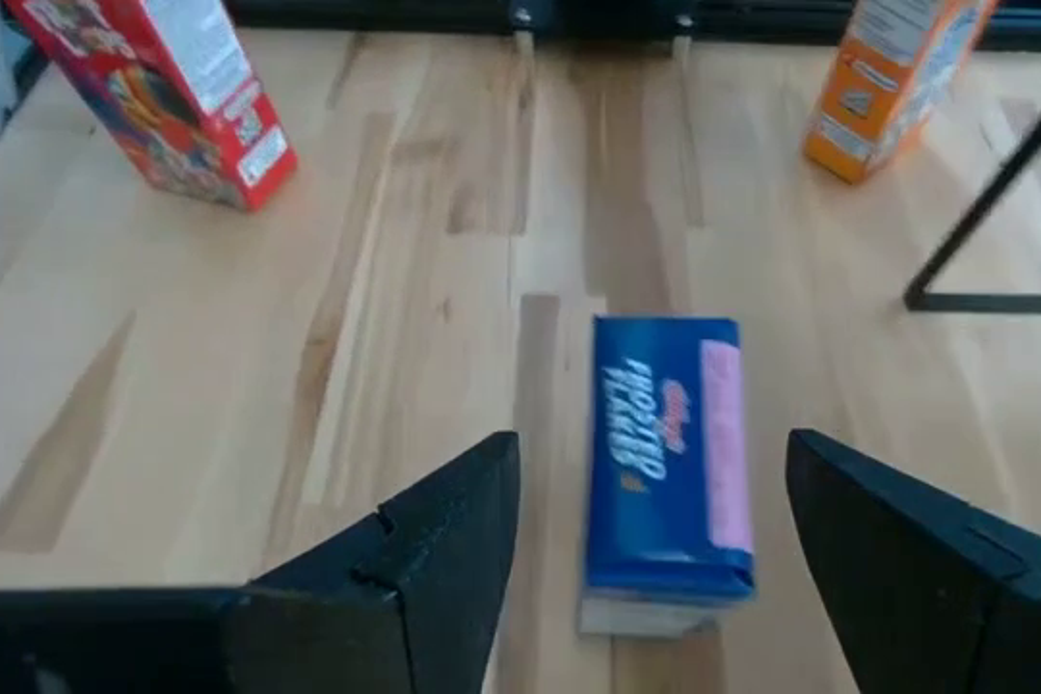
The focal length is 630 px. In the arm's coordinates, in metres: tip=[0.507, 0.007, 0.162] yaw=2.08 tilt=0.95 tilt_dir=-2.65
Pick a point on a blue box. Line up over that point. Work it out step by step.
Blue box: pixel (669, 533)
Where the gripper would land: (643, 525)
Gap right in the picture ≈ 0.006 m
Gap up in the picture ≈ -0.001 m
Picture right, in the arm's axes = (cos(yaw), sin(yaw)) = (cos(2.08), sin(2.08)) = (-0.487, 0.873)
Picture up, in the arm's axes = (-sin(yaw), cos(yaw)) = (-0.873, -0.487)
Move = gap right × picture right + gap up × picture up = 0.006 × (-0.487, 0.873) + (-0.001) × (-0.873, -0.487) = (-0.002, 0.006) m
New position = tip + move = (0.507, 0.007) + (-0.002, 0.006) = (0.505, 0.013) m
Distance to move = √((-0.002)² + 0.006²) = 0.006 m
Lined up to begin with (within 0.02 m)? 0.006 < 0.02, so yes
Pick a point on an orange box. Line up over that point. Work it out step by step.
Orange box: pixel (908, 39)
Where the gripper would land: (643, 525)
Gap right in the picture ≈ 0.137 m
Gap up in the picture ≈ 0.244 m
Picture right, in the arm's axes = (cos(yaw), sin(yaw)) = (cos(2.08), sin(2.08)) = (-0.487, 0.873)
Picture up, in the arm's axes = (-sin(yaw), cos(yaw)) = (-0.873, -0.487)
Move = gap right × picture right + gap up × picture up = 0.137 × (-0.487, 0.873) + 0.244 × (-0.873, -0.487) = (-0.280, 0.001) m
New position = tip + move = (0.507, 0.007) + (-0.280, 0.001) = (0.227, 0.008) m
Distance to move = √((-0.280)² + 0.001²) = 0.280 m
Lined up to begin with (within 0.02 m)? 0.280 ≥ 0.02, so no
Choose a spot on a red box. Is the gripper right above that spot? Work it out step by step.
Red box: pixel (151, 56)
Where the gripper would land: (643, 525)
Gap right in the picture ≈ -0.206 m
Gap up in the picture ≈ 0.209 m
Picture right, in the arm's axes = (cos(yaw), sin(yaw)) = (cos(2.08), sin(2.08)) = (-0.487, 0.873)
Picture up, in the arm's axes = (-sin(yaw), cos(yaw)) = (-0.873, -0.487)
Move = gap right × picture right + gap up × picture up = -0.206 × (-0.487, 0.873) + 0.209 × (-0.873, -0.487) = (-0.082, -0.282) m
New position = tip + move = (0.507, 0.007) + (-0.082, -0.282) = (0.425, -0.275) m
Distance to move = √((-0.082)² + (-0.282)²) = 0.294 m
Lined up (within 0.02 m)? 0.294 ≥ 0.02, so no
